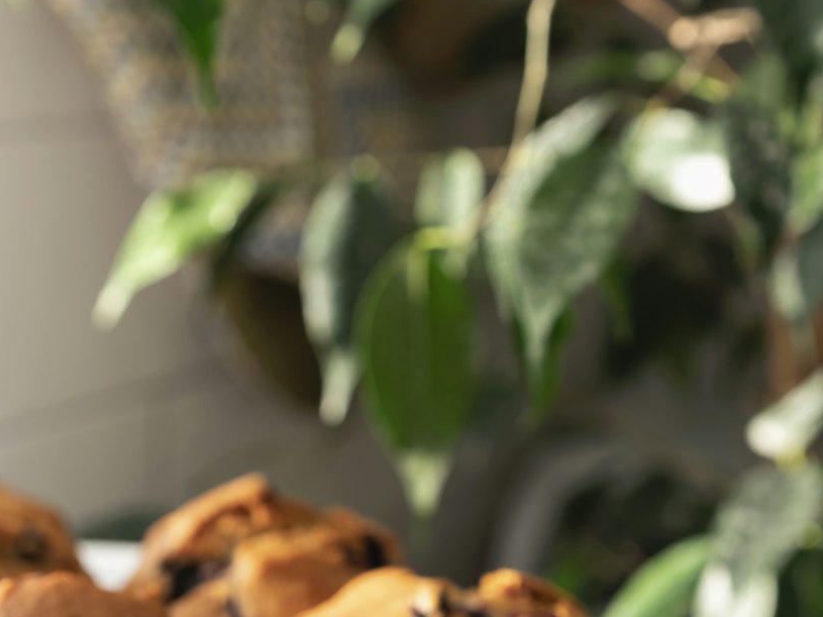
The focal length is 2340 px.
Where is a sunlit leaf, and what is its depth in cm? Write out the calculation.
Position in the image: (556, 225)
Opposite edges: (535, 406), (588, 98)
Size in pixels = √((588 − 535)² + (406 − 98)²) = 313 px
Real size ≈ 6.9 cm
Depth = focal length × real size ÷ size in pixels = 2340 × 6.9 ÷ 313 = 51.6 cm
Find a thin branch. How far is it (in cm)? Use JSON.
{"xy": [545, 11], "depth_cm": 52.8}
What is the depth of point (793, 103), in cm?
52.0
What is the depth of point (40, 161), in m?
0.763
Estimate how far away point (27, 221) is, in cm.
76.2
